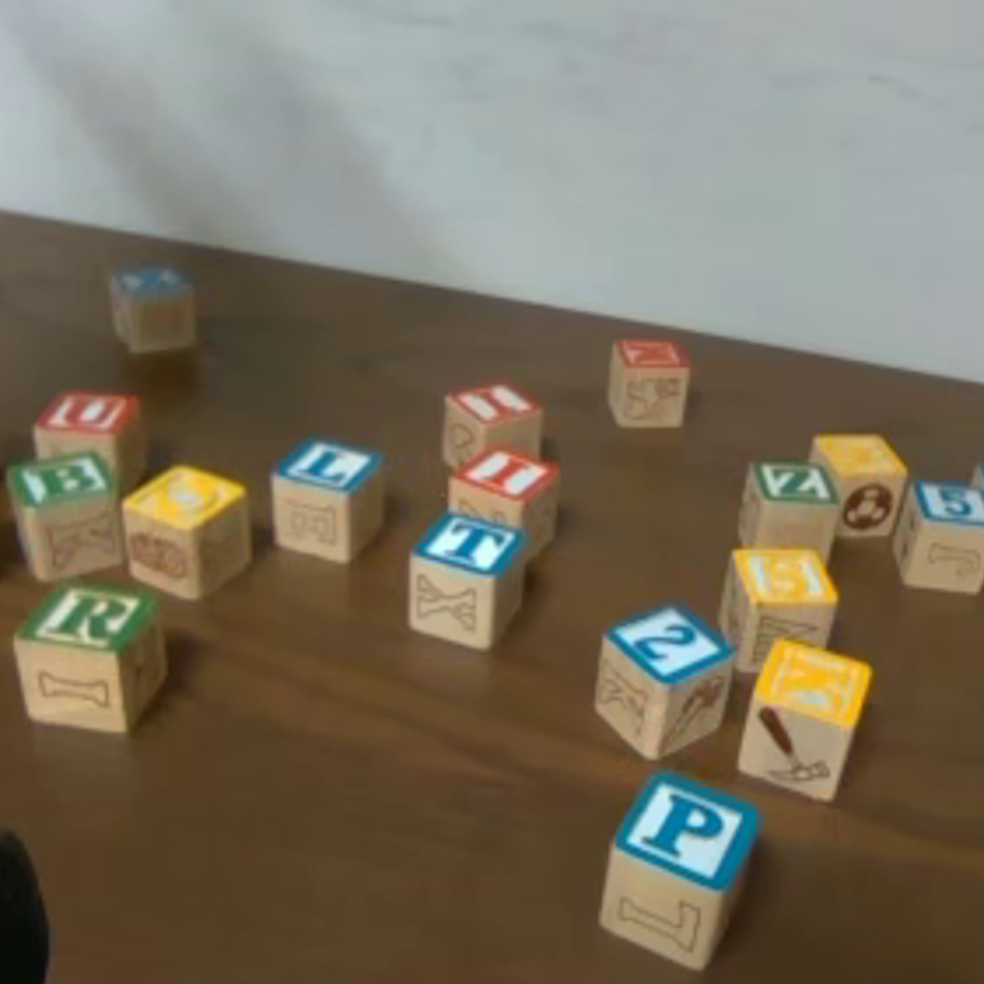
How wide does the hand have to open to take the cube at pixel (681,842), in inches? Reply in plain English. Roughly 1.2 in.
